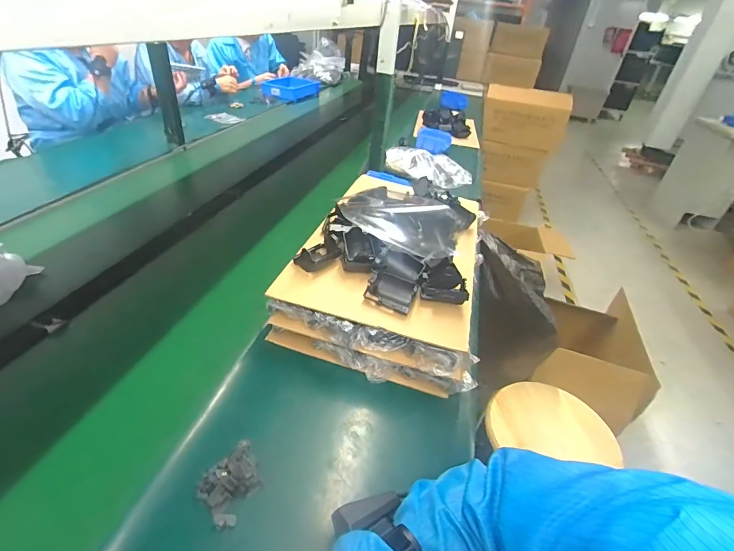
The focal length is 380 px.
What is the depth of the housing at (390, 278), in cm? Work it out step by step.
Opposite edges: (405, 253), (384, 307)
Physical span ≈ 9.0 cm
Apparent span = sqrt((405 - 384)^2 + (307 - 253)^2) = 58 px
Depth = focal length * physical span / apparent span = 380 * 9.0 / 58 = 59.0 cm
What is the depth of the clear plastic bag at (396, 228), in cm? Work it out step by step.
Opposite edges: (339, 200), (455, 249)
Physical span ≈ 22.8 cm
Apparent span = sqrt((455 - 339)^2 + (249 - 200)^2) = 126 px
Depth = focal length * physical span / apparent span = 380 * 22.8 / 126 = 68.8 cm
